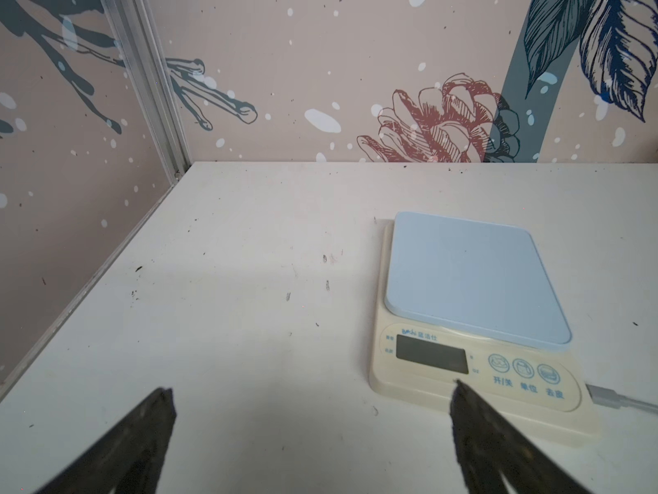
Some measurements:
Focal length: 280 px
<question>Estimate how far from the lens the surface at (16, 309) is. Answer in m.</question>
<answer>0.246 metres.</answer>
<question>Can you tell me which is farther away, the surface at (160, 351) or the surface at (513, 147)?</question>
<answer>The surface at (513, 147).</answer>
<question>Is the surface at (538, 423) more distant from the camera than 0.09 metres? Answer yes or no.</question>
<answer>Yes.</answer>
